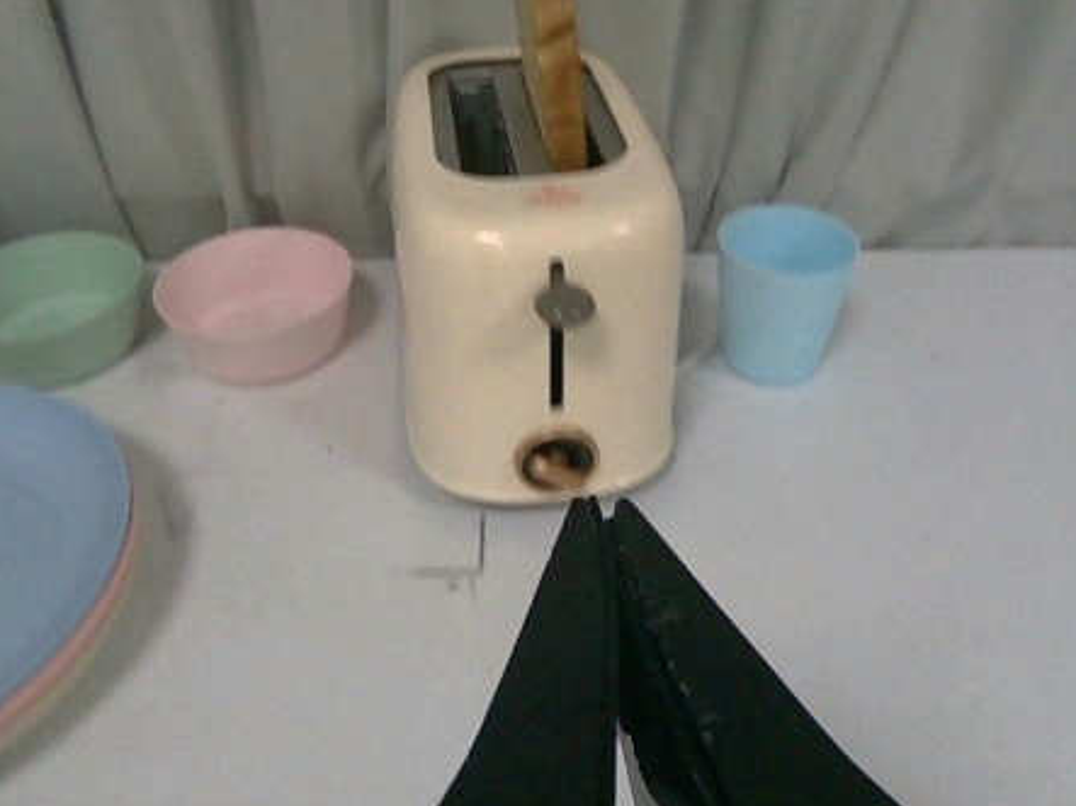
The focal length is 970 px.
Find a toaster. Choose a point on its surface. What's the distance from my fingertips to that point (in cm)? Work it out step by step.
Where the fingertips would meet: at (561, 518), depth ≈ 10.0 cm
Toaster: at (540, 275), depth ≈ 40.8 cm
Forward = object depth - fingertip depth = 40.8 - 10.0 = 30.8 cm
Right of the fingertips ≈ 1.5 cm
Down from the fingertips ≈ -3.3 cm
Distance = √(forward² + right² + down²) = √(30.8² + 1.5² + (-3.3)²) = 31.0 cm
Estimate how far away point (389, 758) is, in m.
0.38
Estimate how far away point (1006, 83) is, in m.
0.58
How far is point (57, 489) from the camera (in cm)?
48.3
